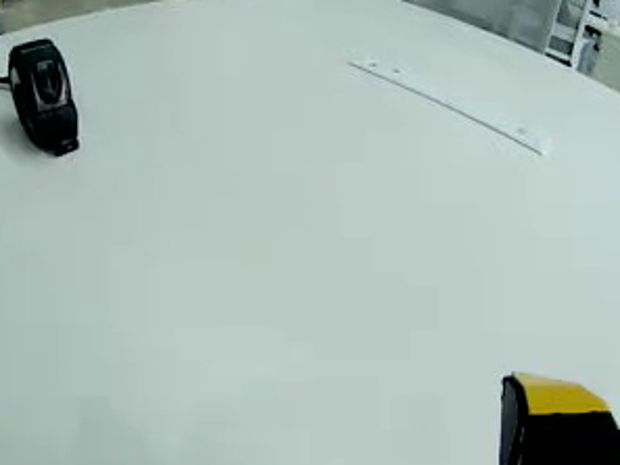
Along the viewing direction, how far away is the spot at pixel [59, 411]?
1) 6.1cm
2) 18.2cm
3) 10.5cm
2
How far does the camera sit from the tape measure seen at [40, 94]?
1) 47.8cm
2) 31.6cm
2
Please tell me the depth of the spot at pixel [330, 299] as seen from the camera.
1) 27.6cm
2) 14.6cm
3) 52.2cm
1
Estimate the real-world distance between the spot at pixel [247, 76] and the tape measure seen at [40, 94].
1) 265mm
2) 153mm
1
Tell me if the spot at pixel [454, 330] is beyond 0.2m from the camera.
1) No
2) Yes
2
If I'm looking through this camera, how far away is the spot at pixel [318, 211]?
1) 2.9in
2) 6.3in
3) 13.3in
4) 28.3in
3
